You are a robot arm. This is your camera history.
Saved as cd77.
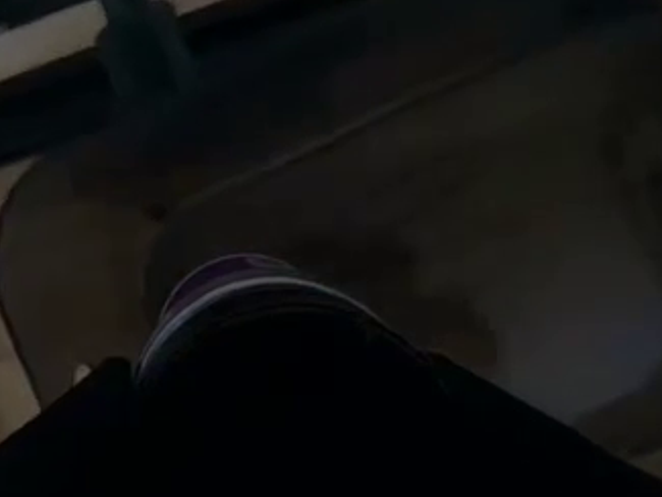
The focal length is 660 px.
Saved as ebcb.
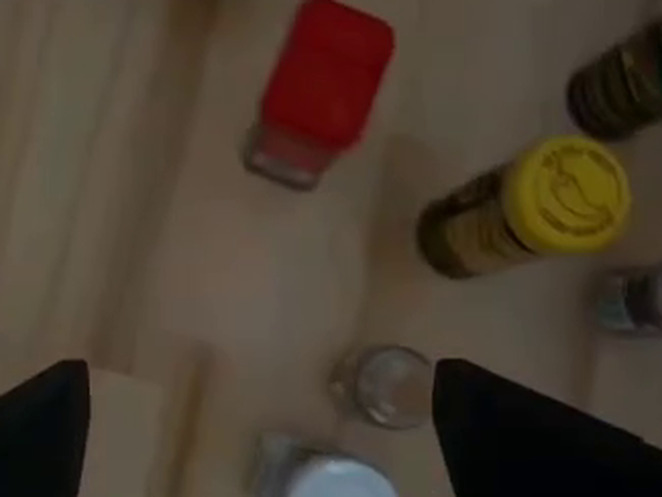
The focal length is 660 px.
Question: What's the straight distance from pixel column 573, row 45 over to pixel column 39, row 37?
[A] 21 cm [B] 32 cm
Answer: B

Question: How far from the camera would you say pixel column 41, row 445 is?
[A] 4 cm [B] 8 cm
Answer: B

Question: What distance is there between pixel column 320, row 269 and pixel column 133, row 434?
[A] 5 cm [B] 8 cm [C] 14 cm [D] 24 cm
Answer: C

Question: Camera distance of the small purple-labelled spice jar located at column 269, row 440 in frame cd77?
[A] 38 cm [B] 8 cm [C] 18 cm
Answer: B

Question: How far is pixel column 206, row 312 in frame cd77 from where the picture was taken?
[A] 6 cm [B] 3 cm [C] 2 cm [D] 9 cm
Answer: D

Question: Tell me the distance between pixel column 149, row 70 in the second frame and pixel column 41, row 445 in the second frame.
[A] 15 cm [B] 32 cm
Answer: B

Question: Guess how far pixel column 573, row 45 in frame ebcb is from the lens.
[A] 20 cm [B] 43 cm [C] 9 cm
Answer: B

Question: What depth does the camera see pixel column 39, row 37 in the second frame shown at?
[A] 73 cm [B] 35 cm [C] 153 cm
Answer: B

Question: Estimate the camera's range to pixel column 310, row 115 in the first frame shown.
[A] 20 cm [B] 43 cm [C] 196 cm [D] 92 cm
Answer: A

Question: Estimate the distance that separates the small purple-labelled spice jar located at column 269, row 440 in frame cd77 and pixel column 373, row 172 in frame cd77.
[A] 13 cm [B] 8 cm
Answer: A

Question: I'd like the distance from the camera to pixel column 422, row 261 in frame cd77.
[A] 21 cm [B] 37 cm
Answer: A

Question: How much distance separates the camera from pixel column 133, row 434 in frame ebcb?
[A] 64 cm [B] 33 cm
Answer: B

